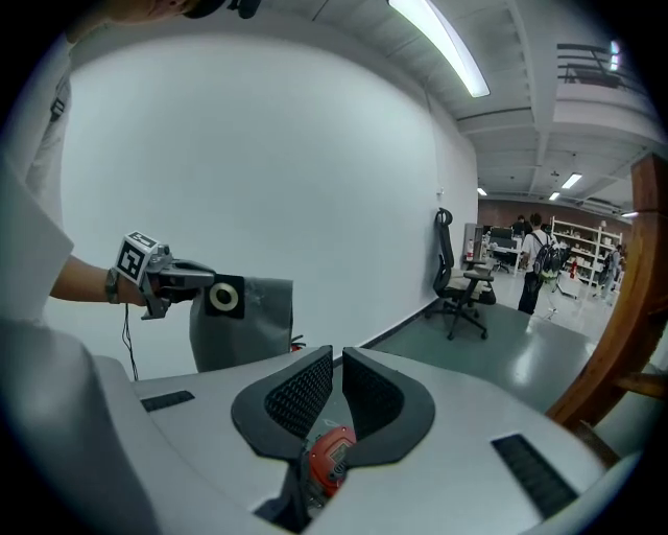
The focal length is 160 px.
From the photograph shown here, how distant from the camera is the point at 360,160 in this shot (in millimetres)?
810

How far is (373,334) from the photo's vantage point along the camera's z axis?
1.222 meters

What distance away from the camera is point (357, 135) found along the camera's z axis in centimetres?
75.9

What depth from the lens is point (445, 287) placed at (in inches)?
49.16

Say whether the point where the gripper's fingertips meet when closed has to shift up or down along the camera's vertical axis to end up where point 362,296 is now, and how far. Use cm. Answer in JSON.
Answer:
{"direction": "down", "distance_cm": 13.7}

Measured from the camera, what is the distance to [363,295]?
1054mm

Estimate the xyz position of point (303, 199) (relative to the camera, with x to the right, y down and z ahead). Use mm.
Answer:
(-156, -325, 701)

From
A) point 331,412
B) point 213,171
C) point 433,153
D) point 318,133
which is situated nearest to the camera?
point 213,171

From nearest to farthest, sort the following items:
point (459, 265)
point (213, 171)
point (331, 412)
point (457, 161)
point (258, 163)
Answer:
point (213, 171), point (258, 163), point (331, 412), point (457, 161), point (459, 265)

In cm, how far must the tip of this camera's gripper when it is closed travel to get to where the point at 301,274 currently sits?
69.9

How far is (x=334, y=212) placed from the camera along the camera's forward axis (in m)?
0.804

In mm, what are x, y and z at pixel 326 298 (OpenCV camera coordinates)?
(-59, 174, 897)

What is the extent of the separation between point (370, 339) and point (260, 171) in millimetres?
1312

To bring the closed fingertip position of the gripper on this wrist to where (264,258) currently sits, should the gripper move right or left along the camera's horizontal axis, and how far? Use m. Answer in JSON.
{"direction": "left", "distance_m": 0.315}

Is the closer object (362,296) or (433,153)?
(362,296)

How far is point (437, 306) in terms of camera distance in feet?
5.643

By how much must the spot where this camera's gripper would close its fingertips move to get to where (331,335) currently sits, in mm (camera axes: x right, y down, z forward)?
(-26, 390, 879)

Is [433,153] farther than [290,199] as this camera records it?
Yes

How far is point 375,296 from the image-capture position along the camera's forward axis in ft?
3.680

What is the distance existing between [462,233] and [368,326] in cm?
200.6

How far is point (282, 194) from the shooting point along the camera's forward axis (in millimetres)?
647

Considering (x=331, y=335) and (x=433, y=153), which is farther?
(x=433, y=153)

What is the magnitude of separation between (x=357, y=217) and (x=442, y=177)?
4.115ft

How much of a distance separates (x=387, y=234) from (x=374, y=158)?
19.94 inches

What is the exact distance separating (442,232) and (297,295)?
136.1 centimetres

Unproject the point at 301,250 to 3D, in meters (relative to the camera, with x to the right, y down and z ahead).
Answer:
(-0.172, -0.087, 0.756)

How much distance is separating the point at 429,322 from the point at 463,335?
377 mm
